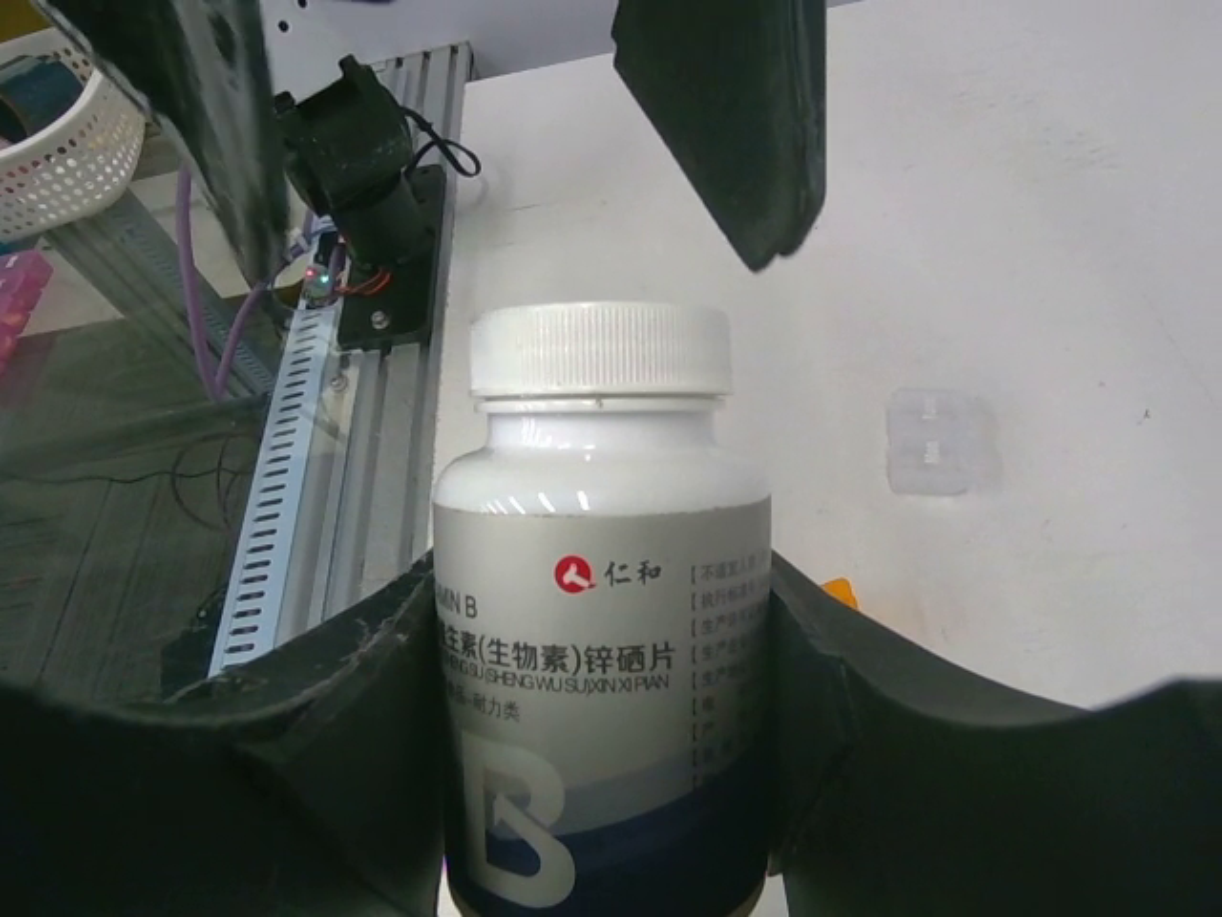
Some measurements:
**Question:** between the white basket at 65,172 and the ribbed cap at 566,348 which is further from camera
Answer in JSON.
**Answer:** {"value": "white basket"}

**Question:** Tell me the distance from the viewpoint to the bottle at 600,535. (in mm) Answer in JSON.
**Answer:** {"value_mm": 89}

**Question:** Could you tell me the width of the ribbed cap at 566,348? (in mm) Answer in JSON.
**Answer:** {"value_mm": 12}

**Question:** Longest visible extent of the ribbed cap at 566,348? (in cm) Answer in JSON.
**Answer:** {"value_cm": 3.5}

